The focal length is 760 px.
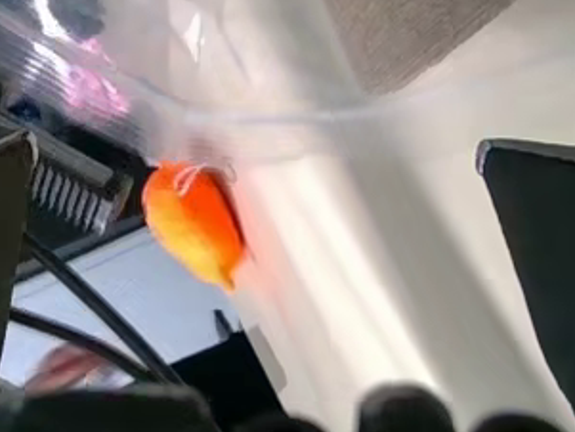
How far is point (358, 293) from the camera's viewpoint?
13.01 inches

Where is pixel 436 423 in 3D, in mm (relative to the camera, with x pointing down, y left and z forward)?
(15, -10, 57)

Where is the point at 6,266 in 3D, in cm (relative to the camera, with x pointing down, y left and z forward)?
(0.6, 3.4, 9.0)

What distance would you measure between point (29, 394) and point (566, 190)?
0.206 ft

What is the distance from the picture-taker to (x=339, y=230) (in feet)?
1.049

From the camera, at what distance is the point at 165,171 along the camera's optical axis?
49.4cm

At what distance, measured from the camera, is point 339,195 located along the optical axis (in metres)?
0.304

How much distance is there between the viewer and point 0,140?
90mm

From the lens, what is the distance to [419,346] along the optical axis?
11.61 inches

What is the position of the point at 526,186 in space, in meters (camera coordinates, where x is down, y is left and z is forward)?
(-0.004, -0.029, 0.098)

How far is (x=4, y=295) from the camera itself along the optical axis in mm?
89

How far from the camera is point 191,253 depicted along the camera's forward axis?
51.2 cm

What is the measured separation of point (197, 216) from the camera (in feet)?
1.621
